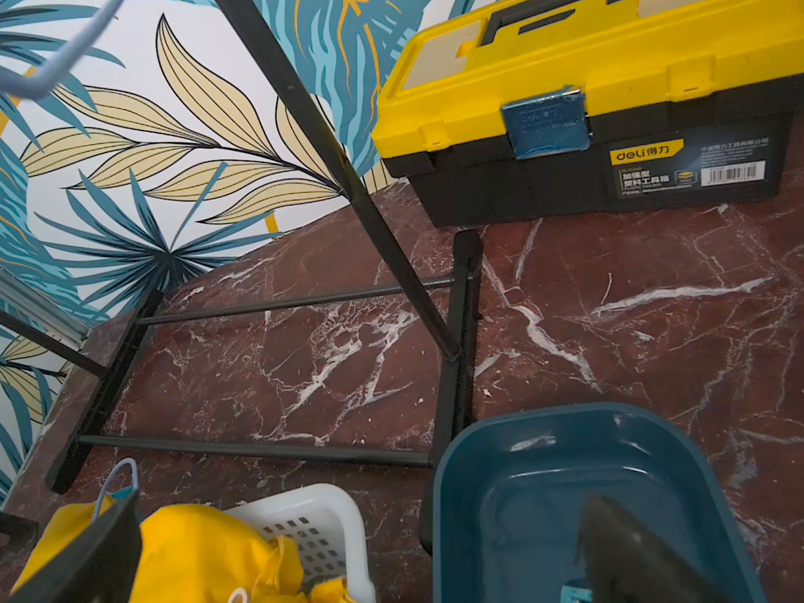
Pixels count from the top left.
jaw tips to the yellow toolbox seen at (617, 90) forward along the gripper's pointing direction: 31.0 centimetres
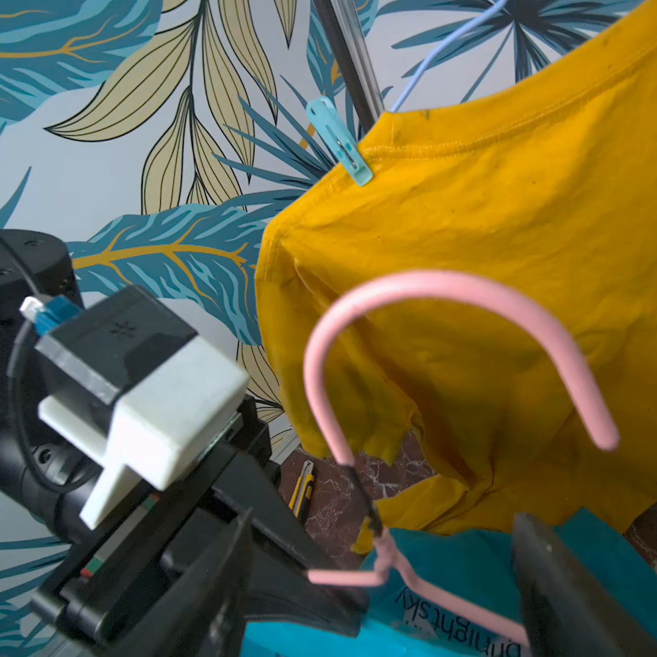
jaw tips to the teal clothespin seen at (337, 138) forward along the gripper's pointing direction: 19.4 centimetres
